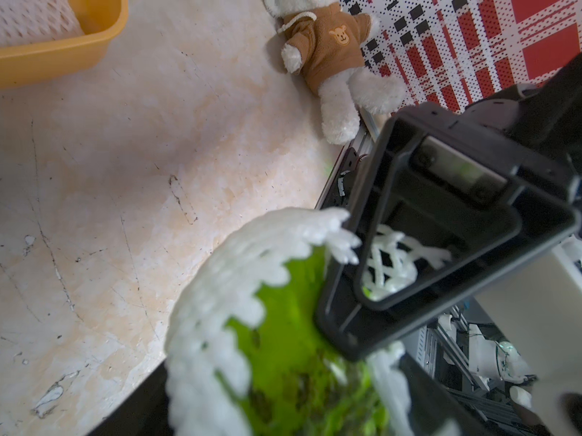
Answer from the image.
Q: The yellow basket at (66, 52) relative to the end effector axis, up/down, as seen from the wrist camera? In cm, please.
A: Up: 10.9 cm
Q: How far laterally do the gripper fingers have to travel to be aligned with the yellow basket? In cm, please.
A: Left: 17.4 cm
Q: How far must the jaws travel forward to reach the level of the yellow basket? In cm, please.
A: 16.4 cm
